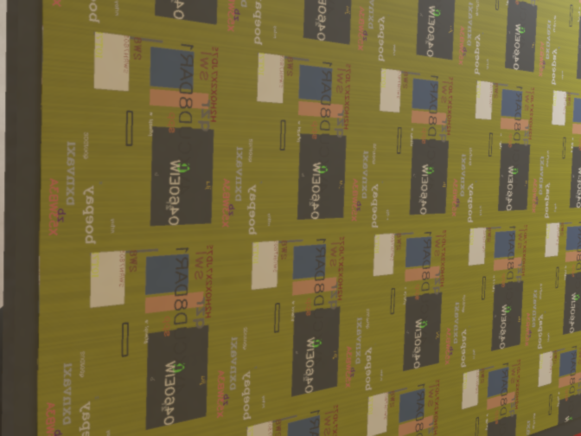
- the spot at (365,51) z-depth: 44.8cm
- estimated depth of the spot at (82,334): 35.2cm
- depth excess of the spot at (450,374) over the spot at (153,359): 14.0cm
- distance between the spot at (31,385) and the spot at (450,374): 25.0cm
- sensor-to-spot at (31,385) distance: 34.0cm
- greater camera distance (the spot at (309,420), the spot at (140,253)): the spot at (309,420)
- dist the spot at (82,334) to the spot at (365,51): 18.8cm
